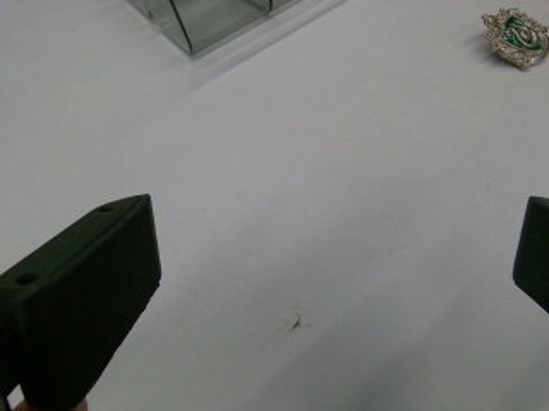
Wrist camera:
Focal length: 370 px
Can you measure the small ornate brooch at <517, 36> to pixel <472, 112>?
5.6 centimetres
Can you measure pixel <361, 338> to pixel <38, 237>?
15.7 centimetres
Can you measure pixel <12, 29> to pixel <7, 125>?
10.9 centimetres
